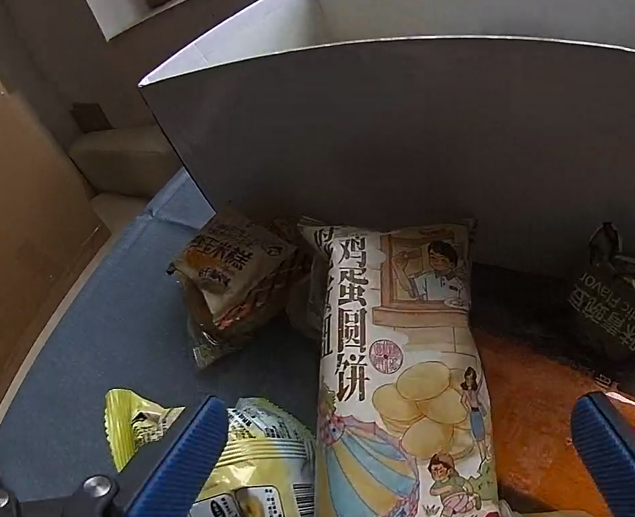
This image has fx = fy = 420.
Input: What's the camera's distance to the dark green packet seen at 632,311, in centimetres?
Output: 12 centimetres
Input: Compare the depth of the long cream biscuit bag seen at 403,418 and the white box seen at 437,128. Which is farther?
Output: The white box
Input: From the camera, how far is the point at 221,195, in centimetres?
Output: 28 centimetres
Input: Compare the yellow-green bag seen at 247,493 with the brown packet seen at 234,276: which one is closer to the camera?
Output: The yellow-green bag
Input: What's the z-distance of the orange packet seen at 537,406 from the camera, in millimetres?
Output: 132 millimetres
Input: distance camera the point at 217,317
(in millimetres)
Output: 204 millimetres
